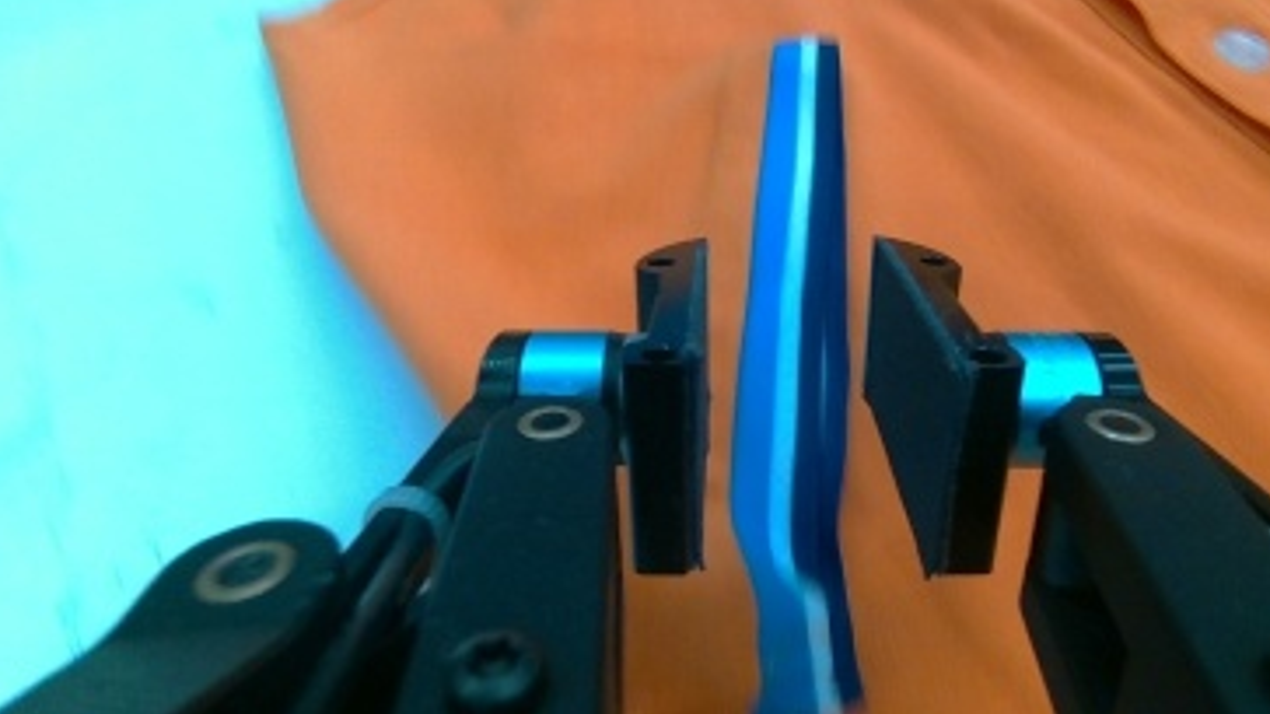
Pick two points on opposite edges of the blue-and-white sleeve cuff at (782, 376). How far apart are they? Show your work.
True size ≈ 2.0 cm
Edge pixels: (739, 378), (848, 375)
Apparent size = sqrt((848 - 739)^2 + (378 - 375)^2) = 109 px
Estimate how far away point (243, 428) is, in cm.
15.3
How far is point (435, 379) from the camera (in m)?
0.151
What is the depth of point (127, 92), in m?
0.199
